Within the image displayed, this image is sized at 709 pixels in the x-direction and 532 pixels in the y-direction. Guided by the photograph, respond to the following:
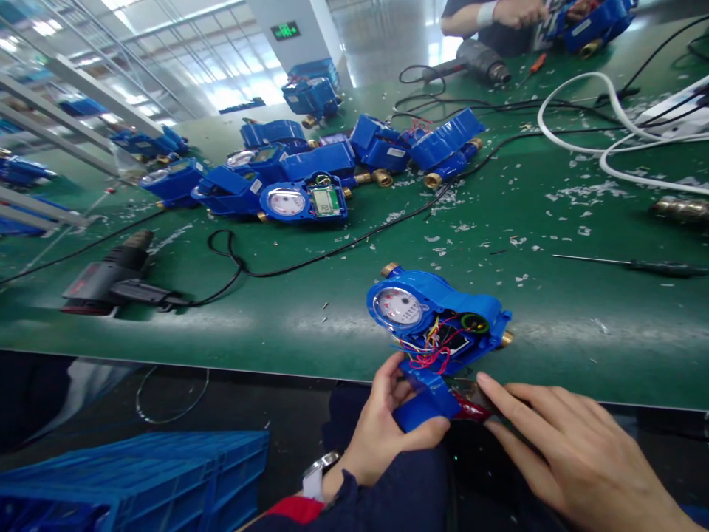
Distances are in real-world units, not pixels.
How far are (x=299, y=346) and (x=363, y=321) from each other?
106 mm

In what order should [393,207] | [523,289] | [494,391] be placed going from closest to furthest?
[494,391]
[523,289]
[393,207]

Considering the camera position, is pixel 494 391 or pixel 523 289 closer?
pixel 494 391

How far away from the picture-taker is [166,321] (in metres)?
0.476

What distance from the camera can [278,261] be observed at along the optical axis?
0.470 meters

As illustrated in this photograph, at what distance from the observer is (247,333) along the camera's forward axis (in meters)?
0.397

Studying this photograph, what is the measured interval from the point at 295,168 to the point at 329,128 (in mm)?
454

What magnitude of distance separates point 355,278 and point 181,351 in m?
0.323

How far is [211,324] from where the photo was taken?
1.427ft

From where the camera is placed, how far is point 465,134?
385mm

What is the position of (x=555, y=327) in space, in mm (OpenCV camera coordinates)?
(249, 101, 250)

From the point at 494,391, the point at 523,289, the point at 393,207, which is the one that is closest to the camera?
the point at 494,391

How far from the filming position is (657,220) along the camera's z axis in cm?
27.2

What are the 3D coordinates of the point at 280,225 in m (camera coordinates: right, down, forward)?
(-0.155, -0.117, 0.535)

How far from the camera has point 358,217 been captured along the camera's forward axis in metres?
0.471

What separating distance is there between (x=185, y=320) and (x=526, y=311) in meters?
0.561

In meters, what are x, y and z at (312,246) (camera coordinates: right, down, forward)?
(-0.078, -0.049, 0.464)

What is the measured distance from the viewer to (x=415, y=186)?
0.467 m

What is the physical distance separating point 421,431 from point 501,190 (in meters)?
0.475

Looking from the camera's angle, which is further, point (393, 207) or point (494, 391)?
point (393, 207)

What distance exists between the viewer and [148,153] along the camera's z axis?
2.917 feet

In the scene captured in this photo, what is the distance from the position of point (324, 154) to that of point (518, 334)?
51.0cm
